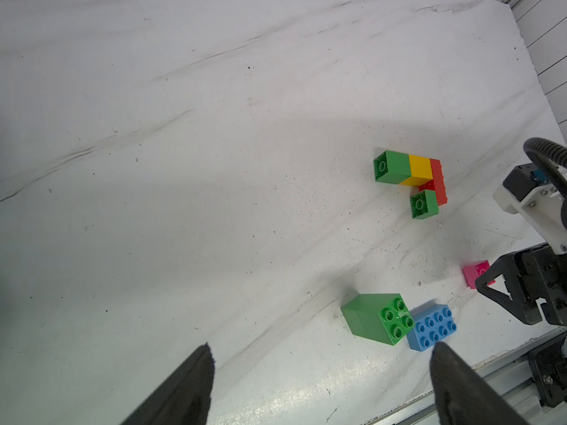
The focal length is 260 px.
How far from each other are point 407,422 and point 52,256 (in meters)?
0.288

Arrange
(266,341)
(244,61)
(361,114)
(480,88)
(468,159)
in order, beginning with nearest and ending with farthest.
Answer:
(266,341)
(244,61)
(361,114)
(468,159)
(480,88)

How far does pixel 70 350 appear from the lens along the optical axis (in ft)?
0.777

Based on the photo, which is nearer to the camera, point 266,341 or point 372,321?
point 372,321

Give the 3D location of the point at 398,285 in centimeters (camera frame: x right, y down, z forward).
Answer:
(15.1, 8.9, 33.4)

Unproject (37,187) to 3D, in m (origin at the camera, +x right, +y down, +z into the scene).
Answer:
(-0.213, -0.021, 0.256)

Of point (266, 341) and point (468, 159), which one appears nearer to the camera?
point (266, 341)

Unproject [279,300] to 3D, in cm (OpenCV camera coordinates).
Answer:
(-0.2, 8.8, 29.0)

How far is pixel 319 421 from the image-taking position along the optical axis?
0.273 m

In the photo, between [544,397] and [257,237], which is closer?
[257,237]

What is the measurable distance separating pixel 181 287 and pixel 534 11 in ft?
3.070

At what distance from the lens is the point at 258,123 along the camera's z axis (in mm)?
331

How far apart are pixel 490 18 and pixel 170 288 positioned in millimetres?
829

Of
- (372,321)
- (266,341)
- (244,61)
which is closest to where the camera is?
(372,321)

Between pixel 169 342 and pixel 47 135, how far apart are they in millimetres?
211

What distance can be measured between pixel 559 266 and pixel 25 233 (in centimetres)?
48.1

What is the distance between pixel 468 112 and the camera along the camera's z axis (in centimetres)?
46.0

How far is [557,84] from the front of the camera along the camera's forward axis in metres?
0.554

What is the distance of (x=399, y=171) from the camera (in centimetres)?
33.8

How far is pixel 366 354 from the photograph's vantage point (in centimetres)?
30.1

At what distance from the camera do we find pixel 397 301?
0.790 feet

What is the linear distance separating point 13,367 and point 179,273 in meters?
0.125

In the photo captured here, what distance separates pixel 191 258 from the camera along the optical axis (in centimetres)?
27.6
